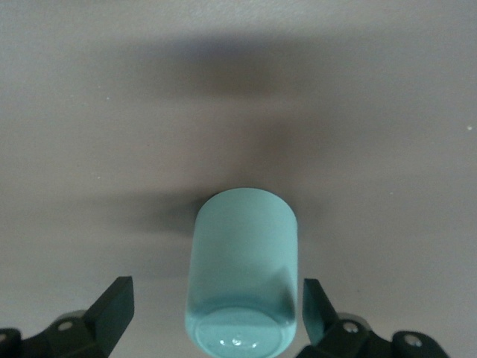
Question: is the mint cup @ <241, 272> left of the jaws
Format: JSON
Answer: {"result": false}

